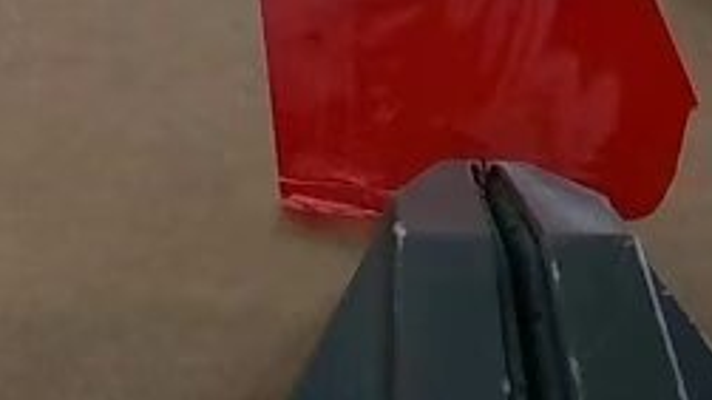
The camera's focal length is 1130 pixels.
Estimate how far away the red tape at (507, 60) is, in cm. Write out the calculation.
Real size ≈ 4.6 cm
Edge pixels: (269, 63), (683, 59)
Apparent size = √((683 - 269)² + (63 - 59)²) = 414 px
Distance from the camera = focal length × real size / apparent size = 1130 × 4.6 / 414 = 12.6 cm
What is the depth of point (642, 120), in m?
0.12
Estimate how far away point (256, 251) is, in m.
0.10
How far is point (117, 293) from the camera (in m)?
0.10
